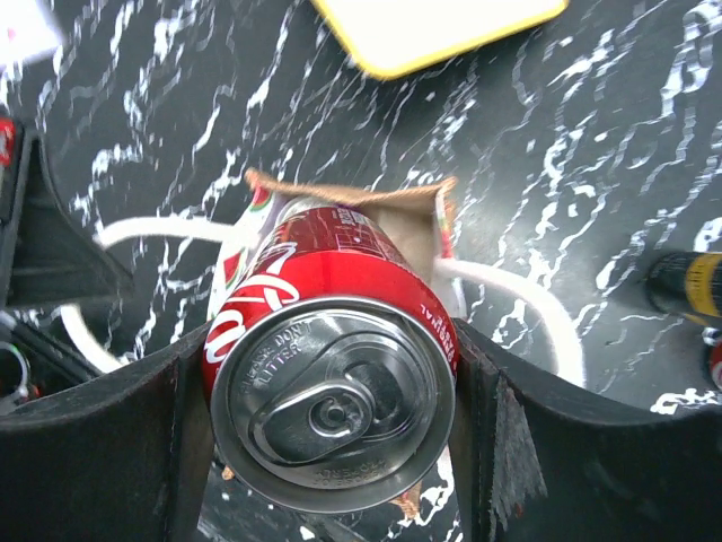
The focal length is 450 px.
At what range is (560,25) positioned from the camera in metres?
0.39

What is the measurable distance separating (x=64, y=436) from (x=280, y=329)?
0.153 ft

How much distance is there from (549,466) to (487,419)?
0.102 ft

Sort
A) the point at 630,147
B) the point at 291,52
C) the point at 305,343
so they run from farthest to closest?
the point at 291,52
the point at 630,147
the point at 305,343

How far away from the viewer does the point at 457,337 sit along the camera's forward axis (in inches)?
4.94

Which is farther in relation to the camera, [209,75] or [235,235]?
[209,75]

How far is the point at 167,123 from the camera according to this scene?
1.513 ft

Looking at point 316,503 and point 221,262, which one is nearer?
point 316,503

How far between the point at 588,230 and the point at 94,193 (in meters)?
0.50

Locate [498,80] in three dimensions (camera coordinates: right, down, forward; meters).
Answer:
(0.124, -0.177, 0.401)

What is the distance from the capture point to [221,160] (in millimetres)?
452

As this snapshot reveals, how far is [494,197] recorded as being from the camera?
406 mm

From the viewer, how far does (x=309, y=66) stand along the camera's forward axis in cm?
43.1

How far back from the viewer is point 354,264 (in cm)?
11.1

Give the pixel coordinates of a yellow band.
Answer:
(704,285)

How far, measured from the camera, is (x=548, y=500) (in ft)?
0.23

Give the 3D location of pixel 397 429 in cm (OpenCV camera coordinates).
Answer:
(0.9, 3.7, 10.7)

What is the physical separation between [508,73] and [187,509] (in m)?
0.42
